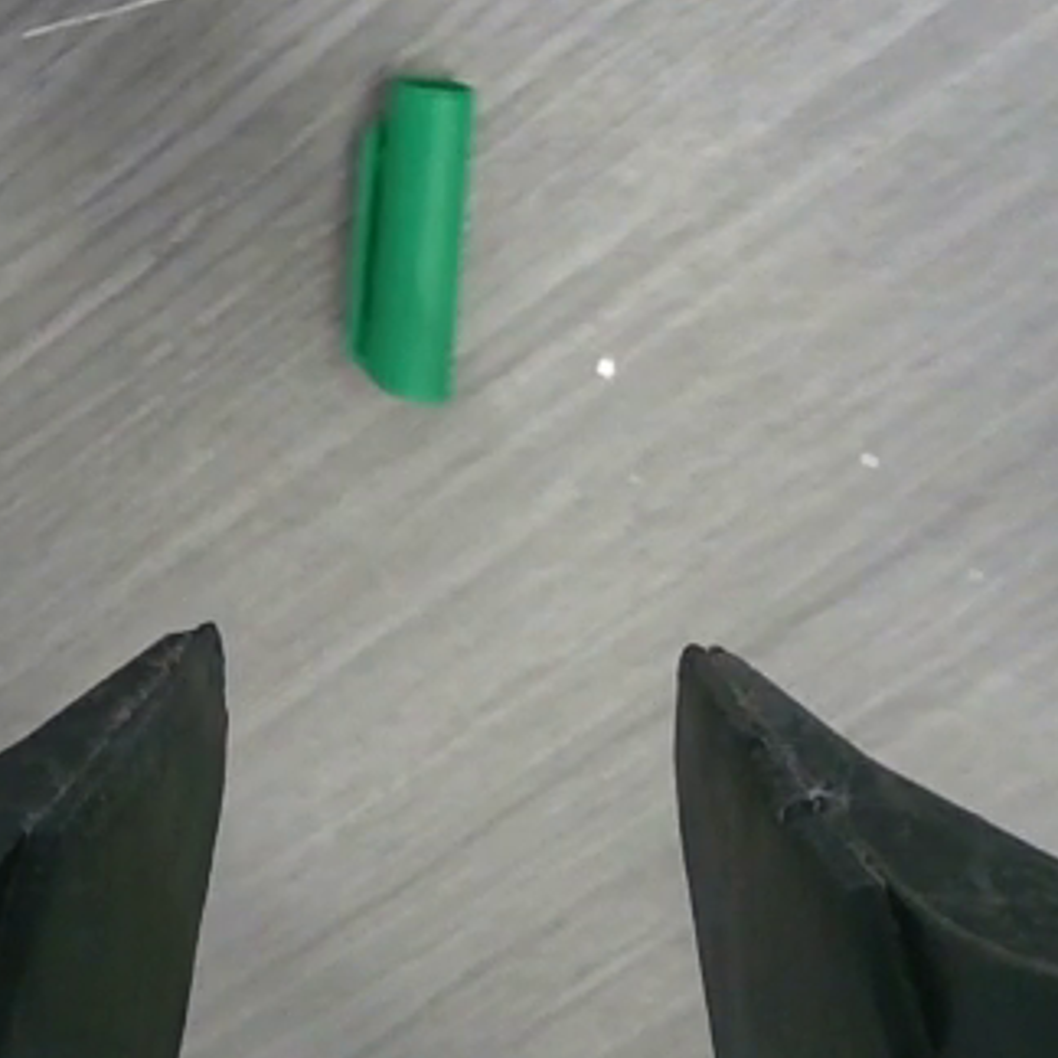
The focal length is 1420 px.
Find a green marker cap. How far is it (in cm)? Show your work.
Position in the image: (416, 142)
Endpoints: (394, 394), (421, 75)
Span in pixels = sqrt((421 - 394)**2 + (394 - 75)**2) = 320 px
Real span ~ 4.2 cm
Distance from the camera = focal length * real span / span in pixels = 1420 * 4.2 / 320 = 18.6 cm
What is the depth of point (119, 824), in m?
0.10
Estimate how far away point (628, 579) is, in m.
0.22
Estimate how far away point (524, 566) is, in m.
0.22
